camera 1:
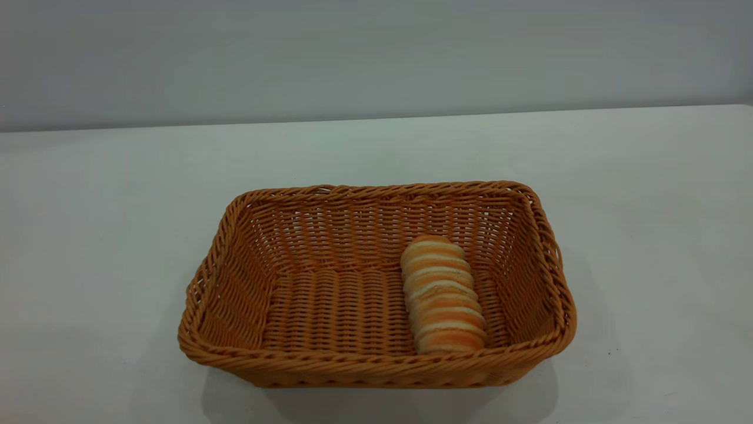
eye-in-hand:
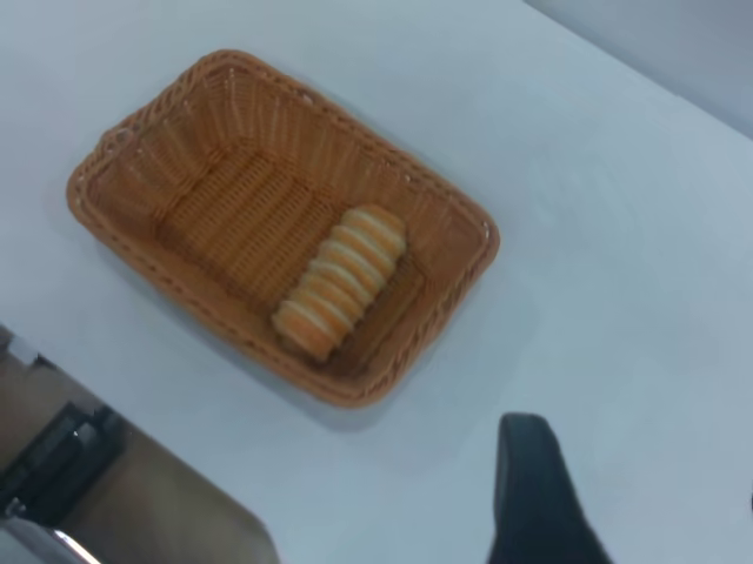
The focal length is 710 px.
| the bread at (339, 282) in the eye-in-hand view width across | 61 mm |
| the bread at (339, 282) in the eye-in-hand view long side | 141 mm |
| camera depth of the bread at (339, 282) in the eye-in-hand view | 565 mm |
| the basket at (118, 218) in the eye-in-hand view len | 302 mm |
